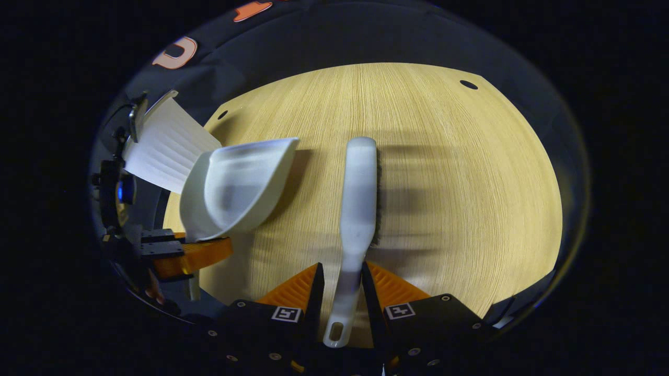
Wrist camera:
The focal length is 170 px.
Operator: What is the depth value of the point at 427,184? Round it.
Robot: Somewhere near 7 inches.
Operator: Where in the image can you see a white small broom?
Robot: 358,192
